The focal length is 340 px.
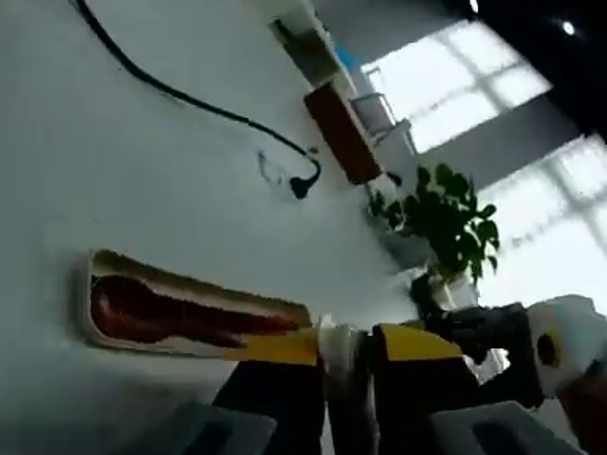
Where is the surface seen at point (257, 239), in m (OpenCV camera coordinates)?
(-0.049, 0.013, 0.358)

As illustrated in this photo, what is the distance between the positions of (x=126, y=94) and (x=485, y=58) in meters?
3.730

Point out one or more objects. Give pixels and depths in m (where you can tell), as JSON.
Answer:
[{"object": "reddish-brown wooden spoon", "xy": [145, 309], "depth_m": 0.186}, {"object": "potted plant", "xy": [438, 228]}]

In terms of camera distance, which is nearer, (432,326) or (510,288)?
(432,326)

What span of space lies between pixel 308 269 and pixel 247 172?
14.3cm

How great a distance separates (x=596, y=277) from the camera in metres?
1.809

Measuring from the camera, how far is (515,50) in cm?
268.2

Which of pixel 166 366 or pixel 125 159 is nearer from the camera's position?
pixel 166 366

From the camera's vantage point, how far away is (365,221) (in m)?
0.802

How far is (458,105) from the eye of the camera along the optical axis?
2879 millimetres

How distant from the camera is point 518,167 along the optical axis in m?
2.399

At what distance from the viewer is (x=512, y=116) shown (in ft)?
8.299

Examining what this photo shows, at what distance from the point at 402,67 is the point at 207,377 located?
390.5 cm

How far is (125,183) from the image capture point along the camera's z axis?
22.4 centimetres

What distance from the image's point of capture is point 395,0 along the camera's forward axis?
3.704 metres

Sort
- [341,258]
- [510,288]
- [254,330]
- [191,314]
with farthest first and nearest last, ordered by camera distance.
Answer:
[510,288], [341,258], [254,330], [191,314]

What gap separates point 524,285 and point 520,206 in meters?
0.669

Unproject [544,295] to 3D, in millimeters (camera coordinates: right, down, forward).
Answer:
(1753, 592, 2031)
